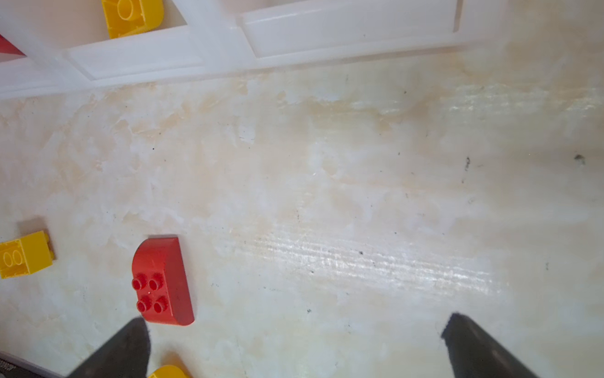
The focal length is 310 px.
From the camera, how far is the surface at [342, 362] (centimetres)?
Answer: approx. 21.2cm
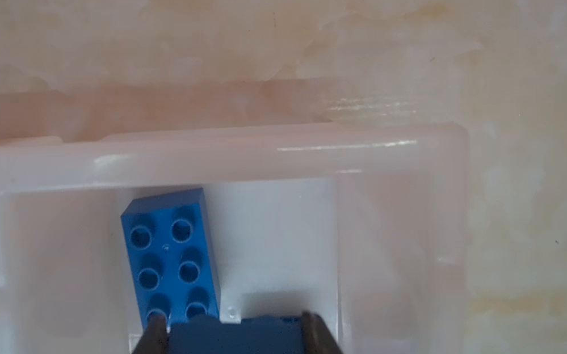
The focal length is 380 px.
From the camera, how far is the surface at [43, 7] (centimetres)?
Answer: approx. 14.2cm
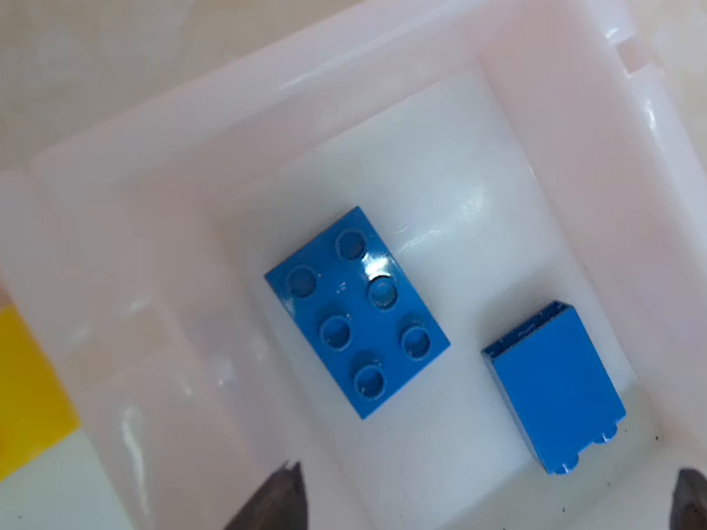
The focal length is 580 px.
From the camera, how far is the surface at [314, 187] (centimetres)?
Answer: approx. 19.4cm
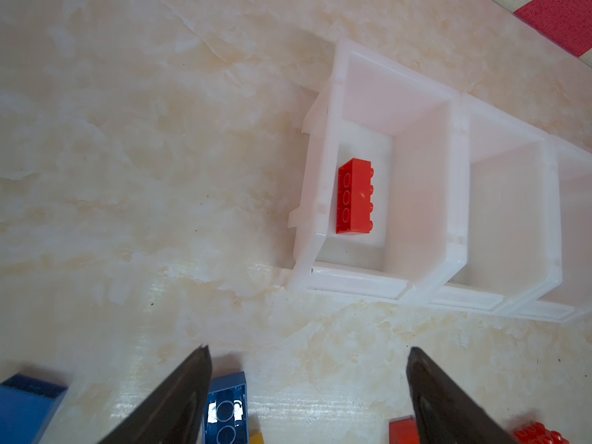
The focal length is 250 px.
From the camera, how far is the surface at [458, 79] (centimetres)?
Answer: approx. 32.4cm
